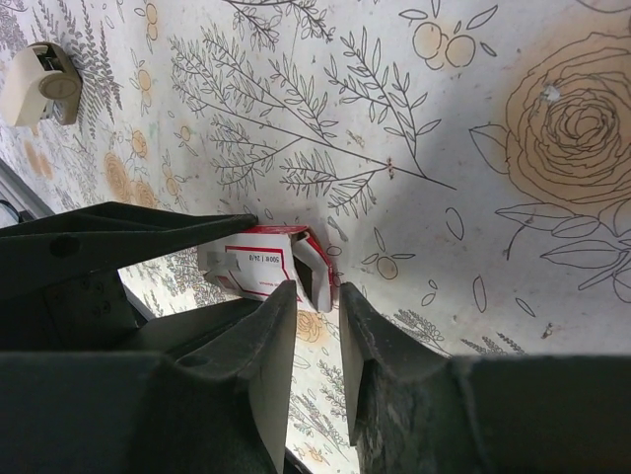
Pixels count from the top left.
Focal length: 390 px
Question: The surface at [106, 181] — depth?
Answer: 0.300 metres.

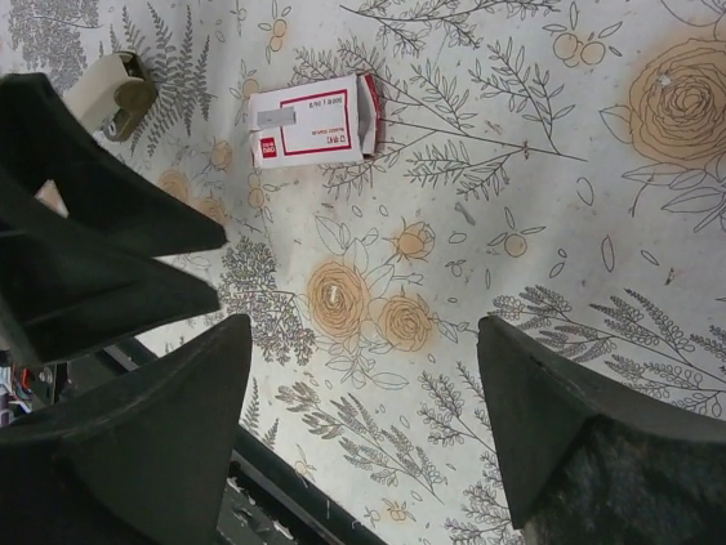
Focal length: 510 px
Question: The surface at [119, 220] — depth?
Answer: 0.267 metres.

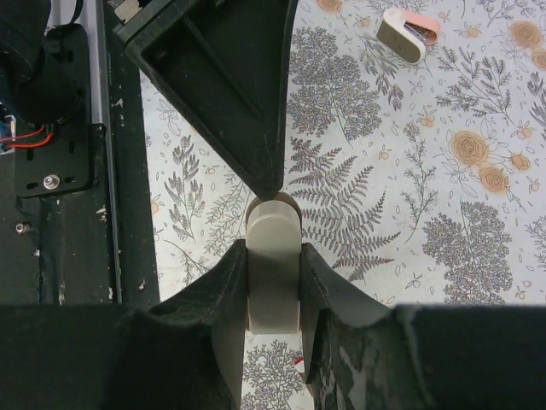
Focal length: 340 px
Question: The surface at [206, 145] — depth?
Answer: 0.343 metres.

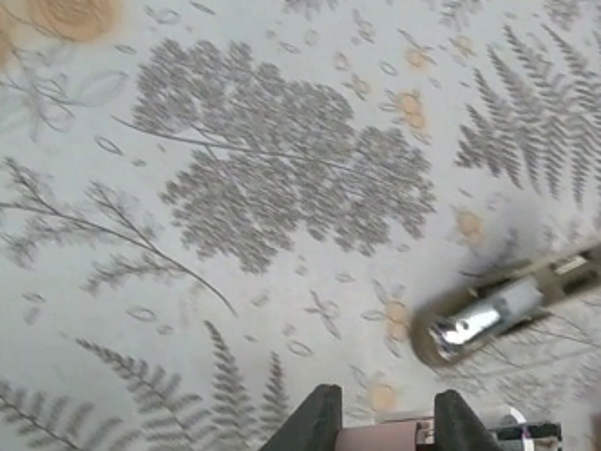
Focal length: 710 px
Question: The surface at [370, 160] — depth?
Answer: 0.305 metres.

